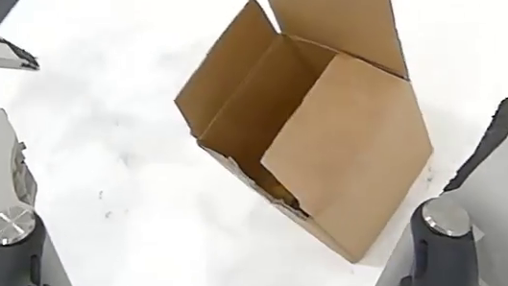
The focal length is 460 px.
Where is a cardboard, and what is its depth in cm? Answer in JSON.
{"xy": [304, 105], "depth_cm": 21.4}
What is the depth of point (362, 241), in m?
0.238
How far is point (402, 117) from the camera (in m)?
0.209
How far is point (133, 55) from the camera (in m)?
0.446
